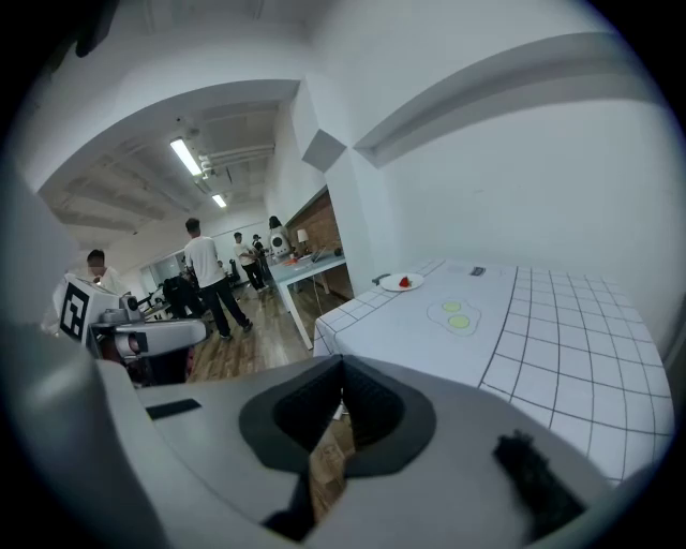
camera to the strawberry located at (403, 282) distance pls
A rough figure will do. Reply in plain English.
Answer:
The camera is 53 cm from the strawberry located at (403, 282).
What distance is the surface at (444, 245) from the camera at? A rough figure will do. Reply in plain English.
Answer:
78 cm, roughly.
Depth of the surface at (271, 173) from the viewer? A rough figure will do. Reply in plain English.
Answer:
I'd say 312 cm.
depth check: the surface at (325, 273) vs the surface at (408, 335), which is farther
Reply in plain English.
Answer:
The surface at (325, 273) sits farther back.
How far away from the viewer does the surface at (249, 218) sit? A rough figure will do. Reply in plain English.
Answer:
496 cm, roughly.
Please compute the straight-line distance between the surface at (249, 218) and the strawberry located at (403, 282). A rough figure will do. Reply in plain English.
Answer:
roughly 598 cm
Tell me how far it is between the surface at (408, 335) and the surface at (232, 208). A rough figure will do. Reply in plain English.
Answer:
Roughly 635 cm in a straight line.
